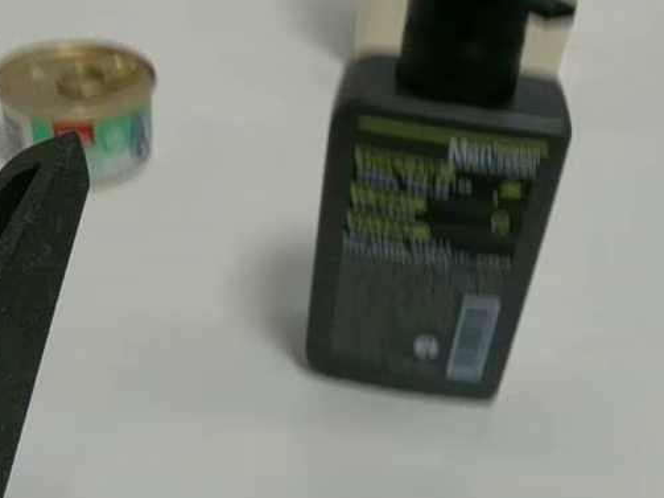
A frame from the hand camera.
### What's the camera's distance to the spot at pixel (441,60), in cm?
21.4 cm

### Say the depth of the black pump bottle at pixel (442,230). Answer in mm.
237 mm

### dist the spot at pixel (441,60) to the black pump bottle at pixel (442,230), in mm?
48 mm

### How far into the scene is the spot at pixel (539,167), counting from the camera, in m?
0.221 m

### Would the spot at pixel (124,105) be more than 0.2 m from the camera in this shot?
yes

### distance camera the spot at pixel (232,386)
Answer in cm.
27.2 cm

